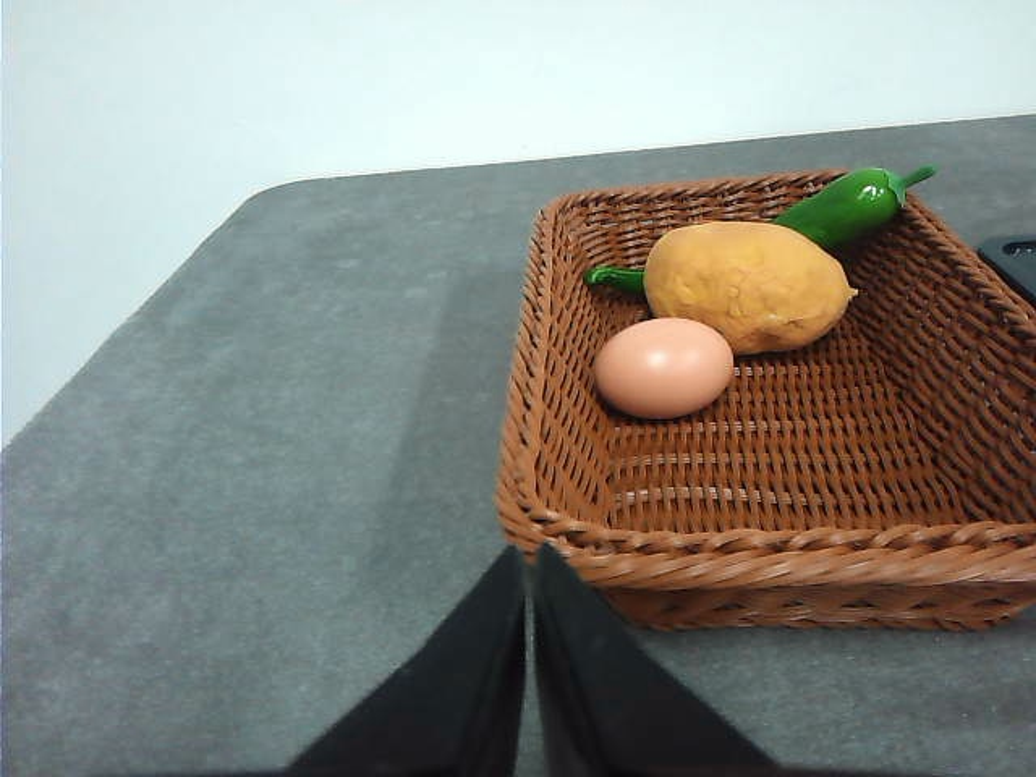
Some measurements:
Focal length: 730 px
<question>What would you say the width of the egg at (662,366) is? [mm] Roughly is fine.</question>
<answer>60 millimetres.</answer>
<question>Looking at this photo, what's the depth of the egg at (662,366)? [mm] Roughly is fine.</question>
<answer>303 millimetres.</answer>
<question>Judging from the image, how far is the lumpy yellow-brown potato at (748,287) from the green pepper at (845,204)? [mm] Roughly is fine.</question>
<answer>87 millimetres.</answer>
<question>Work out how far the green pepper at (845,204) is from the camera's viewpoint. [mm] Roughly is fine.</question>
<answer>368 millimetres.</answer>
